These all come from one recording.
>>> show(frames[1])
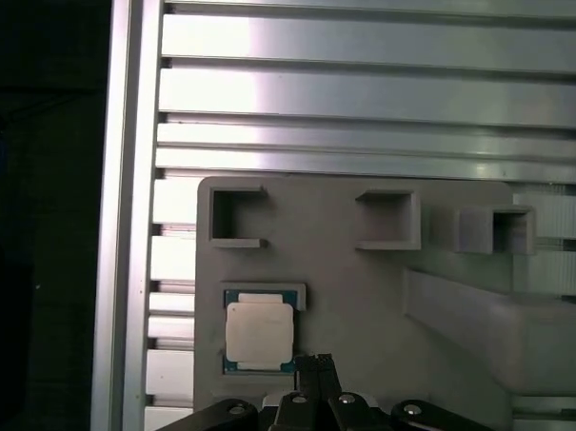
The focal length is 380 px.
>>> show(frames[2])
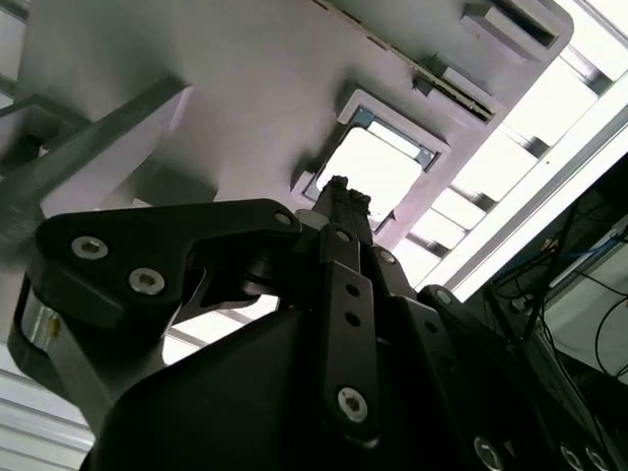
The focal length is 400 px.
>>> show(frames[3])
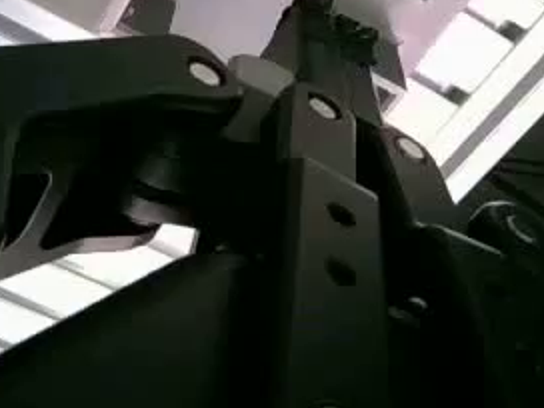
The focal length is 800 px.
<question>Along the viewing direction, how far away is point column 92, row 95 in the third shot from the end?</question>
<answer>113.2 cm.</answer>
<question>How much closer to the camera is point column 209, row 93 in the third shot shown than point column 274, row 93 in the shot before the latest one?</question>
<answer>8.5 cm.</answer>
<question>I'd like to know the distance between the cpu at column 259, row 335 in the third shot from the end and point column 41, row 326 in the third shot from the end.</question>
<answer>113.6 cm.</answer>
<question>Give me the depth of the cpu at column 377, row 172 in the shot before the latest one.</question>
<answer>20.3 cm.</answer>
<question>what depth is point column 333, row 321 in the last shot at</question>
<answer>7.9 cm.</answer>
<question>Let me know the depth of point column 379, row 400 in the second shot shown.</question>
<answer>6.8 cm.</answer>
